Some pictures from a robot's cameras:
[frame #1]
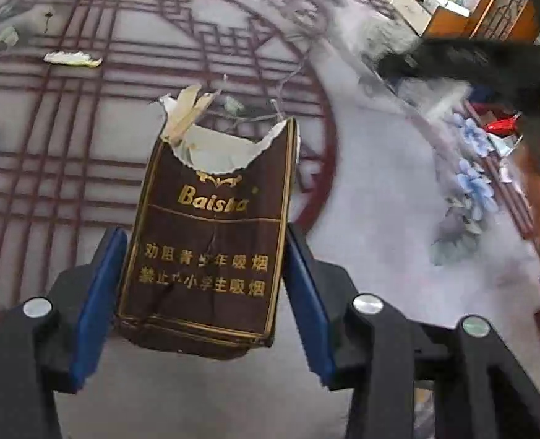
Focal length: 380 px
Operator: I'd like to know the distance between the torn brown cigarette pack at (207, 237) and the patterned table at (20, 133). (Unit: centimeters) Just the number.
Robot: 18.0
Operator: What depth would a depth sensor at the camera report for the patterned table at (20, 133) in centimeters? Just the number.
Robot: 20.7
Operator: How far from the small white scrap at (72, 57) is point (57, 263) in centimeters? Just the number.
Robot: 18.1
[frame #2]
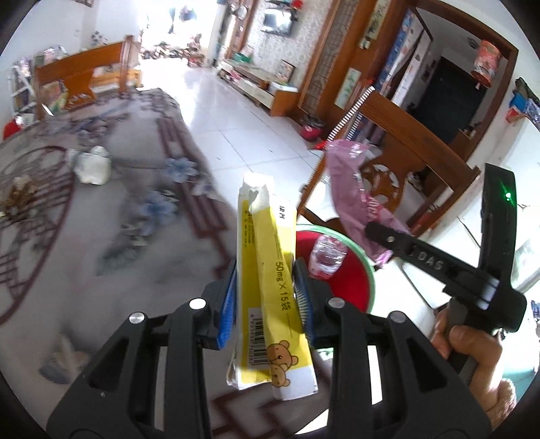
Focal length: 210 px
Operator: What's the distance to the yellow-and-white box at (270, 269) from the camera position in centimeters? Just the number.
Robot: 9.9
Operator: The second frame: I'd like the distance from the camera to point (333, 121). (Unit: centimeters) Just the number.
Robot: 213.2
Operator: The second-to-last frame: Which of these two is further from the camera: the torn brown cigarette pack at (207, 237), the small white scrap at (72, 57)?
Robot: small white scrap
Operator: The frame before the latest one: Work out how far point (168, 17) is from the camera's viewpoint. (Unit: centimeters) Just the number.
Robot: 33.0
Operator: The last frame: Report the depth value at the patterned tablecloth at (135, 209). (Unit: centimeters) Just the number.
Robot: 24.4
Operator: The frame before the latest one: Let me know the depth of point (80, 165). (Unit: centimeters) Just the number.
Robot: 21.3
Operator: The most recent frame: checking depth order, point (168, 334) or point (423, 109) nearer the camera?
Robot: point (168, 334)
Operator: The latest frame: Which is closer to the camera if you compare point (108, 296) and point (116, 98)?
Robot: point (108, 296)
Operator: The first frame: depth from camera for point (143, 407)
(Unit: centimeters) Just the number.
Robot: 15.9
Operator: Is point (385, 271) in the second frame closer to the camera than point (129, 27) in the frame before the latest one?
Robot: no
